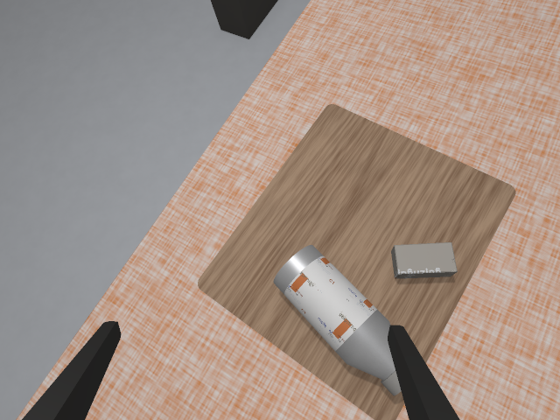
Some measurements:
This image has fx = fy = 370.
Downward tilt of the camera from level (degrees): 67
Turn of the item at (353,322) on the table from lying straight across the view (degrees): 48
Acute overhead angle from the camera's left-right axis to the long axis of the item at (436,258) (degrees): 1
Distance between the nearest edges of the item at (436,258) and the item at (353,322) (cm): 4
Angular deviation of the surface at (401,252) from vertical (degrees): 89
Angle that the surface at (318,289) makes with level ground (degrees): 4
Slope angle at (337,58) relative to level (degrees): 0
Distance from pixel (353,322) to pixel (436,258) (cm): 10
